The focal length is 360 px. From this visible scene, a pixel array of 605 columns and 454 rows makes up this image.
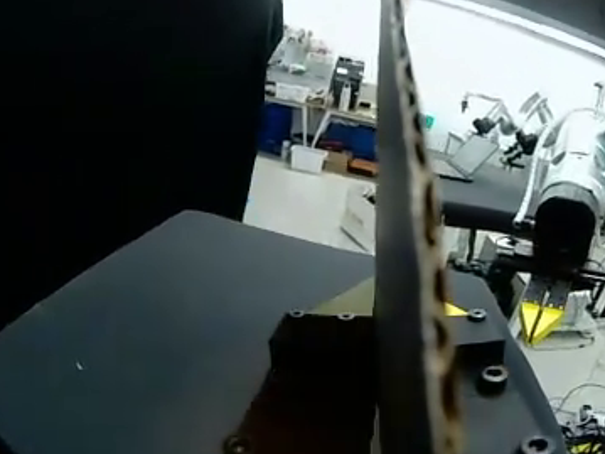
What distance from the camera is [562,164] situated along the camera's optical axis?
0.38m

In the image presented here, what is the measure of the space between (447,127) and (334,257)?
4.14 meters

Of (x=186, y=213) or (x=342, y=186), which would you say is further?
(x=342, y=186)

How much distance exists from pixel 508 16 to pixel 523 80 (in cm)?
91.8

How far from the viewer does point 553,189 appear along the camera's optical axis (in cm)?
30.1

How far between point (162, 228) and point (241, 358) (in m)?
0.36

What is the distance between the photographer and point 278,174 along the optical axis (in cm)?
384.6

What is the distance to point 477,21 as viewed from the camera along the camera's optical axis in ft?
11.89

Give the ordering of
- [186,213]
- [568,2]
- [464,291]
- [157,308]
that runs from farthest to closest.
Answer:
[568,2], [186,213], [464,291], [157,308]

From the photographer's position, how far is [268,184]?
137.94 inches

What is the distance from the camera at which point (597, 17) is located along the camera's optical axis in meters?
2.93

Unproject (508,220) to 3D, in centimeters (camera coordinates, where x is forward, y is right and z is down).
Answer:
(119.1, 76.9, 0.0)

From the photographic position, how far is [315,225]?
109.52 inches

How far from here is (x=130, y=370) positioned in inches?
14.17

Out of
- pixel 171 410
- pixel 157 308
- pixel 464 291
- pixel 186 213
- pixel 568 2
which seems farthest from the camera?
pixel 568 2

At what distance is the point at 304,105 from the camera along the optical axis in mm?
4129

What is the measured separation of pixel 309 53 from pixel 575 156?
455.9 cm

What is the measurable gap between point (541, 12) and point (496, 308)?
15.424 feet

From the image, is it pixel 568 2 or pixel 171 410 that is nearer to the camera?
pixel 171 410

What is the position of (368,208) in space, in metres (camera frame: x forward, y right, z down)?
(2.382, 0.443, -0.125)

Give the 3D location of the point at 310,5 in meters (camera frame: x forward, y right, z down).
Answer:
(4.133, -0.012, -2.925)

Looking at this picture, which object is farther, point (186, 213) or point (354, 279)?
point (186, 213)

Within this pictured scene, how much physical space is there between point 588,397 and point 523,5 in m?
4.50
